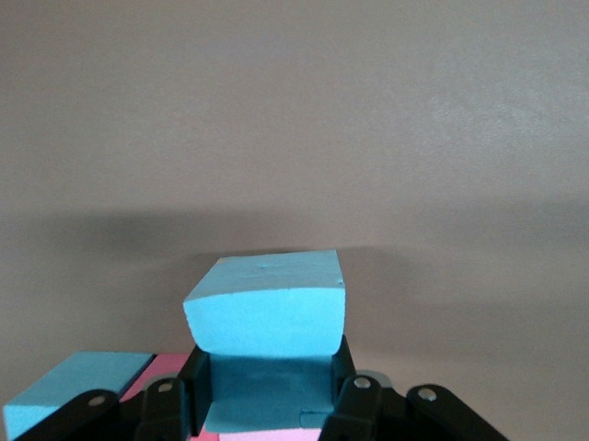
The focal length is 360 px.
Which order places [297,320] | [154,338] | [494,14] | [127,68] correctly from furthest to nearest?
[154,338]
[127,68]
[494,14]
[297,320]

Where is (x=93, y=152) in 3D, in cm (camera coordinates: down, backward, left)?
(-4.7, -24.2, 13.9)

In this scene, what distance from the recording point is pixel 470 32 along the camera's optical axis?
213mm

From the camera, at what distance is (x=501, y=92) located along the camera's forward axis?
0.709 feet

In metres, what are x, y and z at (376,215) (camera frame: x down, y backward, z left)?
(-0.004, -0.232, -0.052)

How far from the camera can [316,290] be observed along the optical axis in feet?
0.423

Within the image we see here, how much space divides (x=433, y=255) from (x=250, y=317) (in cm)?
14.7

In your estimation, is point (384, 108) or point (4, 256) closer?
point (384, 108)

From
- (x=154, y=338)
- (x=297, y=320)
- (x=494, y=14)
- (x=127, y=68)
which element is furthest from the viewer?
(x=154, y=338)

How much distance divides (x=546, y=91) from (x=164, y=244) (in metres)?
0.263

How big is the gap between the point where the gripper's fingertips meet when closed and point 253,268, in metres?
0.039

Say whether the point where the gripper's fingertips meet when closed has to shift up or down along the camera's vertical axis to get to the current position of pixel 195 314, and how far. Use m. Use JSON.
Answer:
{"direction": "up", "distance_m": 0.025}

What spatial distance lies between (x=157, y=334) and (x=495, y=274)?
236 mm

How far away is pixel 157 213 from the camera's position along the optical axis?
0.800ft

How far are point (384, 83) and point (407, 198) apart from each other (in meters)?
0.074

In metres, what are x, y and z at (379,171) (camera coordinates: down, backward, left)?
(-0.033, -0.228, -0.053)

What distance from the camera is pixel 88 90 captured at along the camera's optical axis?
23.6cm

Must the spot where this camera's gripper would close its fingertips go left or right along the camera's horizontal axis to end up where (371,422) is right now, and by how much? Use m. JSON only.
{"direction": "right", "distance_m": 0.030}

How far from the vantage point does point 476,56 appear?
215mm

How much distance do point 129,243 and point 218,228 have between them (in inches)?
2.58

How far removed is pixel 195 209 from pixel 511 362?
0.237 meters

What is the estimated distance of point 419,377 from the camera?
244mm

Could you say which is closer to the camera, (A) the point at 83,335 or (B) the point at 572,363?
(B) the point at 572,363

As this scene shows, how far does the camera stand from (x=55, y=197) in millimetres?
248

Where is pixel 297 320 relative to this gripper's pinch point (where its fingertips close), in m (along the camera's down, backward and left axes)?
(-0.024, 0.032, -0.011)

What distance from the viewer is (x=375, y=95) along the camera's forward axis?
0.729ft
